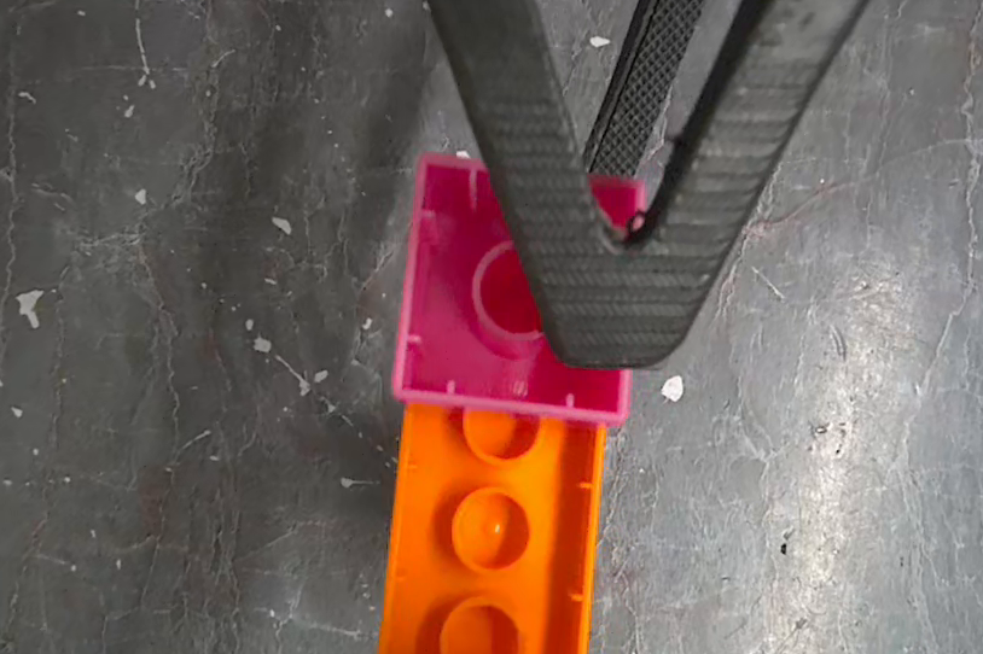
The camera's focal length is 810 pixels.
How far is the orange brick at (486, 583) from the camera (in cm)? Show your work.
True span ≈ 2.7 cm
Edge pixels: (388, 572), (589, 595)
Span in the image = sqrt((589 - 388)^2 + (595 - 572)^2) = 202 px
Depth = focal length * true span / span in the image = 810 * 2.7 / 202 = 10.8 cm
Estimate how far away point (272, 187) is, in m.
0.257
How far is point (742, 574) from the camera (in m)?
0.252
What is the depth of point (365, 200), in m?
0.258
